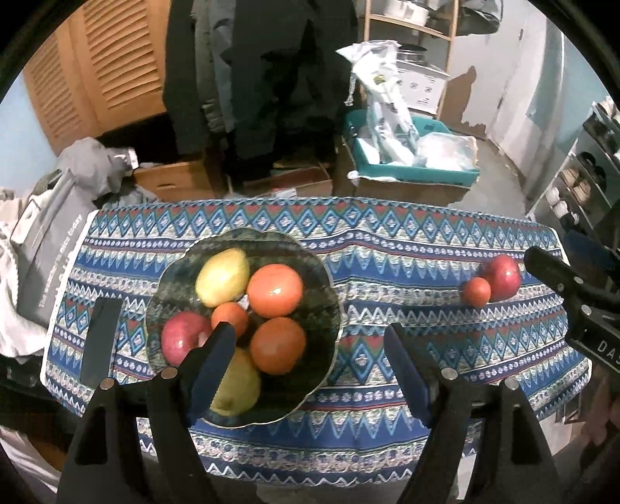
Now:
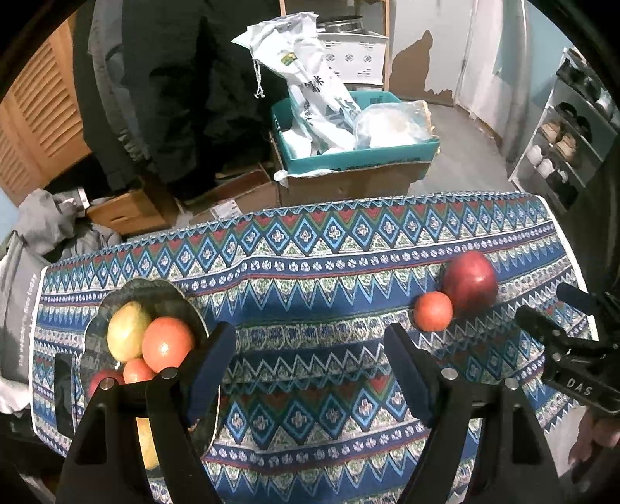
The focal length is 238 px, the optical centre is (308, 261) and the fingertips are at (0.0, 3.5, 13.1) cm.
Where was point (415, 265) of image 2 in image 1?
[463, 260]
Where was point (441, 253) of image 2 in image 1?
[479, 255]
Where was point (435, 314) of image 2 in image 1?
[481, 292]
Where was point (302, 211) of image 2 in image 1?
[389, 204]
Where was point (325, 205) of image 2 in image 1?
[404, 203]
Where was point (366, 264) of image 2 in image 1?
[432, 252]
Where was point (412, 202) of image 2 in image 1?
[463, 214]
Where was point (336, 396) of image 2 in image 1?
[413, 344]
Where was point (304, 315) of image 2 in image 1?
[392, 279]
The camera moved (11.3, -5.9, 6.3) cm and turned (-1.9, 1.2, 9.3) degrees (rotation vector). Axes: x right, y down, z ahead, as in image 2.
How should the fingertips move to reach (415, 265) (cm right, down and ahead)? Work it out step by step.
Same point in image 1: (463, 260)
Lens distortion: too large to triangulate
Depth ≈ 28.0 cm
Right of the camera ≈ 13.6 cm
Down from the camera ≈ 0.6 cm
Offset = (right, down, depth) − fingertips = (13.6, 0.6, 28.0) − (0.0, 3.5, 13.1) = (13.6, -2.9, 14.9) cm
Between the fingers? no
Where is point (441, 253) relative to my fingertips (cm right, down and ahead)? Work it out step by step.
Same point in image 1: (479, 255)
Lens distortion: too large to triangulate
Depth ≈ 28.5 cm
Right of the camera ≈ 17.8 cm
Down from the camera ≈ -1.0 cm
Offset = (right, down, depth) − fingertips = (17.8, -1.0, 28.5) − (0.0, 3.5, 13.1) = (17.8, -4.5, 15.4) cm
Between the fingers? no
